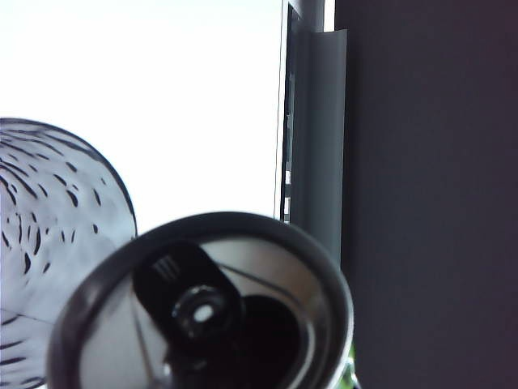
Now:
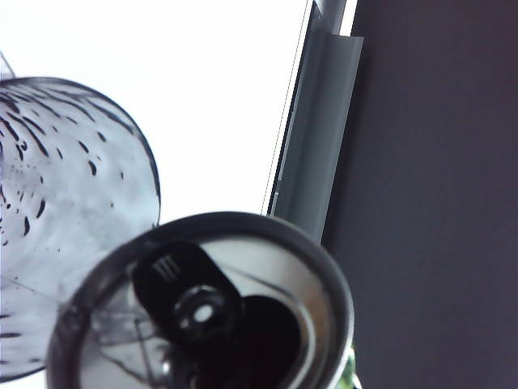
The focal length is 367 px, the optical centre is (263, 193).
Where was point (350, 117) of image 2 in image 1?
[348, 110]
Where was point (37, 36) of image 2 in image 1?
[17, 89]
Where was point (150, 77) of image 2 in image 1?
[134, 107]
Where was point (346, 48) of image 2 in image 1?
[331, 44]
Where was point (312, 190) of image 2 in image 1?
[323, 188]
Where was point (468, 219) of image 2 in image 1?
[486, 189]
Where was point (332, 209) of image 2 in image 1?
[347, 204]
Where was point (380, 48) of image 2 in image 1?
[365, 37]
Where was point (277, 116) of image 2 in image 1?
[272, 122]
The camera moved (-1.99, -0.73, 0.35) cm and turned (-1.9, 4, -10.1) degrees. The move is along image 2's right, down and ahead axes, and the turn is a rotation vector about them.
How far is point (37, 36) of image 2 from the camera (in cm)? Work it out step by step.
Same point in image 1: (17, 89)
Lens distortion: small
Without the rotation = (17, 89) rotated by (1.9, -4, 10.1) degrees = (0, 24)
Disparity in x = 0 − 37 = -37 px
Pixels from centre = 0 − 263 = -263 px
Depth = (focal length × move right − pixels from centre × move ahead) ÷ disparity = (367 × (-1.99) − (-263) × 0.35) ÷ (-37) = (-730.33 − (-92.05)) ÷ (-37) = -638.28 ÷ (-37) = 17.3 cm
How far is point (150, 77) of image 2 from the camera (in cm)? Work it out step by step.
Same point in image 1: (134, 107)
Lens distortion: small
Without the rotation = (134, 107) rotated by (1.9, -4, 10.1) degrees = (122, 67)
Disparity in x = 122 − 150 = -28 px
Pixels from centre = 122 − 263 = -141 px
Depth = (focal length × move right − pixels from centre × move ahead) ÷ disparity = (367 × (-1.99) − (-141) × 0.35) ÷ (-28) = (-730.33 − (-49.35)) ÷ (-28) = -680.98 ÷ (-28) = 24.3 cm
